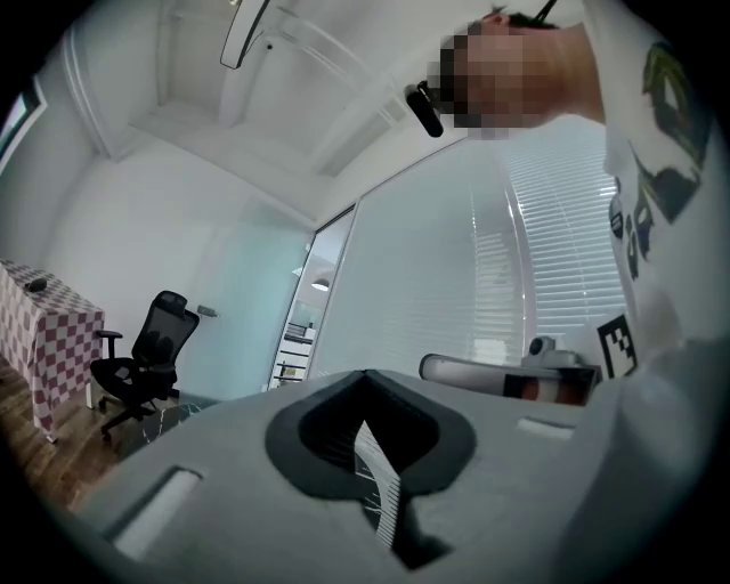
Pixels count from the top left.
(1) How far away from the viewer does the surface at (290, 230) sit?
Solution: 2087 mm
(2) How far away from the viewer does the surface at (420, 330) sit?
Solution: 656 mm
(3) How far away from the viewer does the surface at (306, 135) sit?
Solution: 1937 mm
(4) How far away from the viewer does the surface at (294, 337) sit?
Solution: 2197 mm
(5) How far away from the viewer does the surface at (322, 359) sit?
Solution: 1052 mm
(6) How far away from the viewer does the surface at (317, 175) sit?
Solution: 2485 mm
